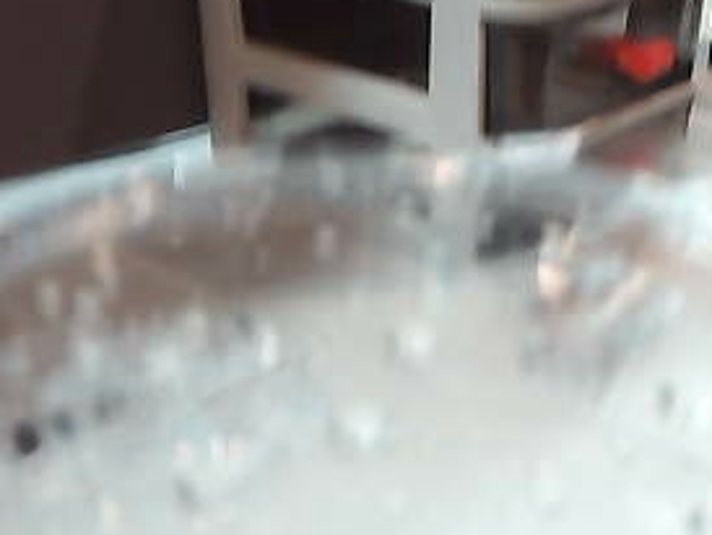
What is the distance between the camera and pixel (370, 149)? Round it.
0.45m

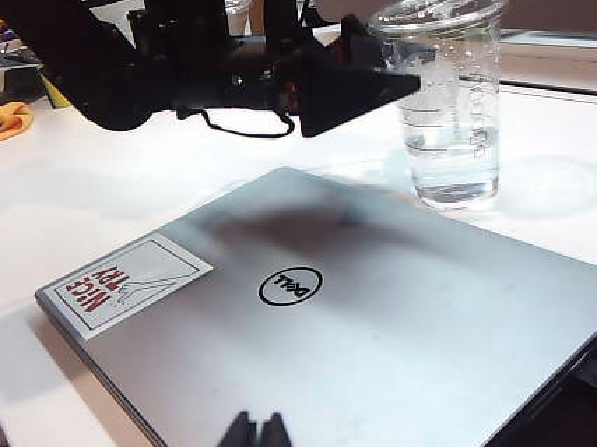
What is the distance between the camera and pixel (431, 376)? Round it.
0.30m

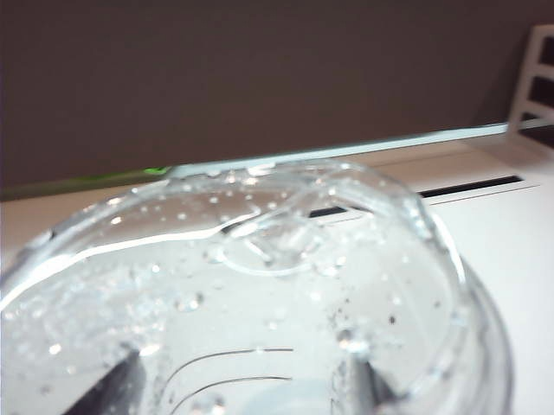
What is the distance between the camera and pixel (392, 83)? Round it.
0.51m

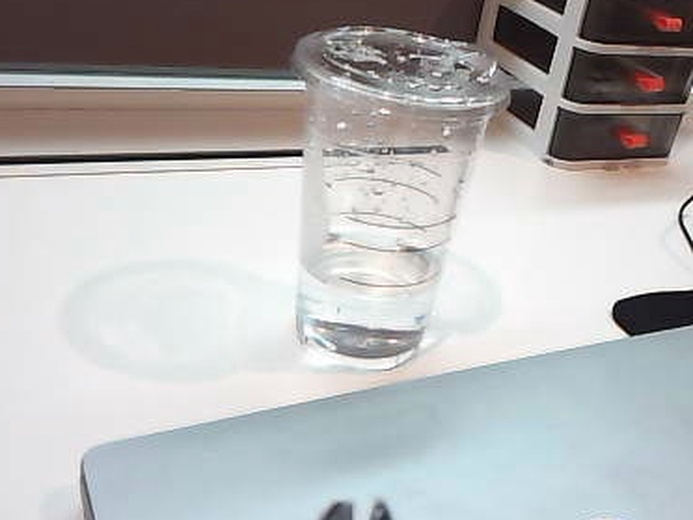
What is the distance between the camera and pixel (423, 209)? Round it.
0.36m

